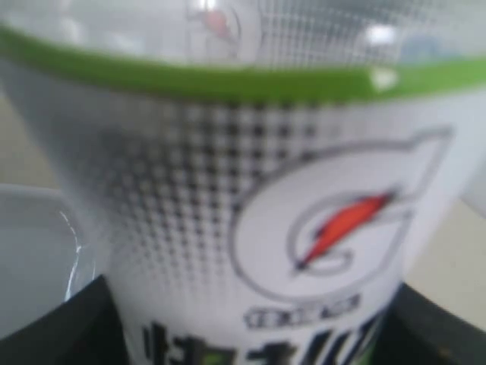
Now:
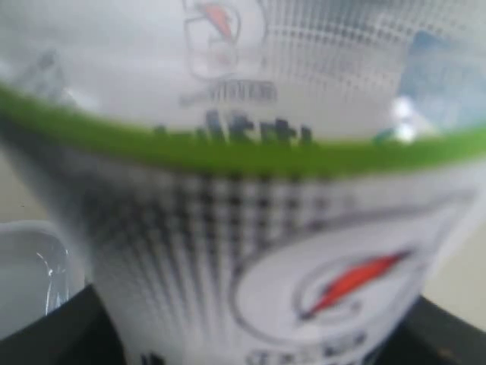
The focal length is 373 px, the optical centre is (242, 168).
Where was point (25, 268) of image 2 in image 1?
[46, 227]
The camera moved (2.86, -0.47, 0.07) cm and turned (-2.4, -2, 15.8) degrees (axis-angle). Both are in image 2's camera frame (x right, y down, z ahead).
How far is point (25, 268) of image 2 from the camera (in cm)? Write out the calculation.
In image 1: (46, 227)
Lens distortion: small
Without the rotation = (46, 227) rotated by (2.4, 2, -15.8) degrees = (84, 258)
Shift in x = 84 - 25 = 59 px
Pixels from centre = 84 - 242 = -158 px
Depth = (focal length · move right - pixels from centre · move ahead) / shift = (373 · 2.86 - (-158) · 0.07) / 59 = (1066.78 - (-11.06)) / 59 = 1077.84 / 59 = 18.3 cm
